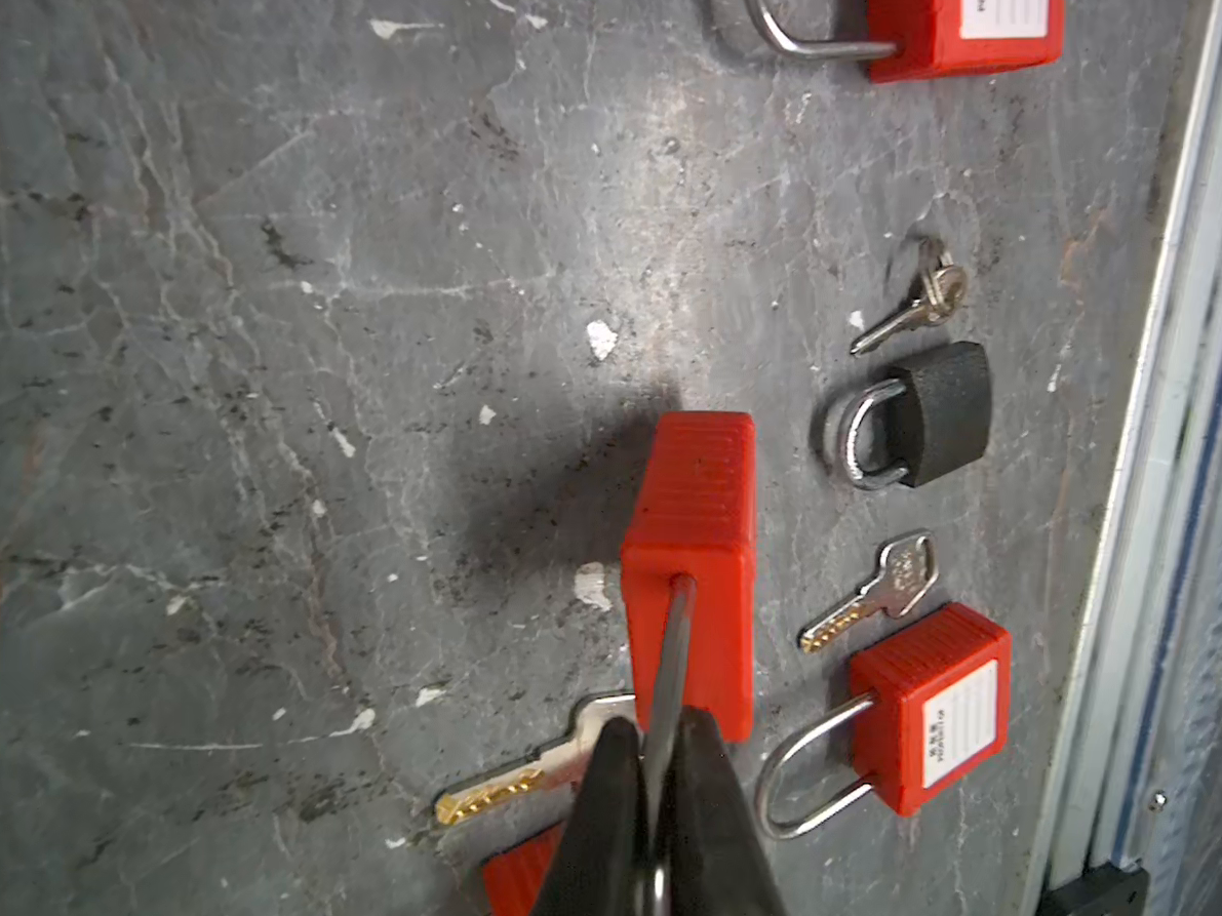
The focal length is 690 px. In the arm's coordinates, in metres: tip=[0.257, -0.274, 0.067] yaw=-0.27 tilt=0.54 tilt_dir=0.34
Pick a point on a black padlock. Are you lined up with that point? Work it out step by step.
Black padlock: pixel (941, 414)
Where the gripper would land: (527, 582)
Gap right in the image ≈ 0.108 m
Gap up in the image ≈ 0.026 m
Image right, in the arm's axes = (cos(yaw), sin(yaw)) = (cos(-0.27), sin(-0.27)) = (0.964, -0.267)
Image up, in the arm's axes = (-sin(yaw), cos(yaw)) = (0.267, 0.964)
Move = gap right × image right + gap up × image up = 0.108 × (0.964, -0.267) + 0.026 × (0.267, 0.964) = (0.111, -0.004) m
Target = tip + move = (0.257, -0.274) + (0.111, -0.004) = (0.368, -0.278) m
Length of the move = √(0.111² + (-0.004)²) = 0.111 m
Lined up (within 0.02 m)? 0.111 ≥ 0.02, so no
